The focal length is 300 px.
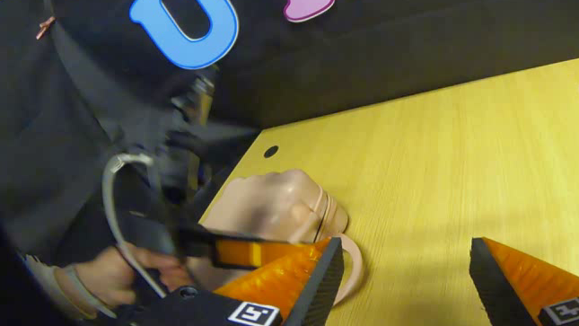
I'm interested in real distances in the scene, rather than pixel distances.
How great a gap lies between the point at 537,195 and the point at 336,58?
0.51 meters

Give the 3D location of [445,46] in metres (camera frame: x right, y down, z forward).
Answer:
(0.304, -0.268, 0.468)

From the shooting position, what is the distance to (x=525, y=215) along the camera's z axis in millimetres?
301

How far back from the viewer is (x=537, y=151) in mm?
343

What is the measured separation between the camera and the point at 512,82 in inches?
18.55

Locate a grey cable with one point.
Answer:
[108,196]

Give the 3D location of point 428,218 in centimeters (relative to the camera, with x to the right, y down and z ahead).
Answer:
(21.2, 10.7, 41.0)

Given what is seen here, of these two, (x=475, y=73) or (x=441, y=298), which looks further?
(x=475, y=73)

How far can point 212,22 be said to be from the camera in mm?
584

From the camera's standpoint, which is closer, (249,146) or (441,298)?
(441,298)

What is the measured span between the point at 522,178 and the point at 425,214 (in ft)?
0.57

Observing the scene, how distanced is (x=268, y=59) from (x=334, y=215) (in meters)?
0.43

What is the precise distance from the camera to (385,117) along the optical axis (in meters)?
0.66

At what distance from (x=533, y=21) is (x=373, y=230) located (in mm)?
553

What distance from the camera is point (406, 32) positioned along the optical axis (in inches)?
18.62

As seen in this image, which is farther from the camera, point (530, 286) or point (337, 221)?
point (337, 221)

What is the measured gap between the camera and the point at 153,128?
3.059 feet

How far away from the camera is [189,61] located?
0.69 m
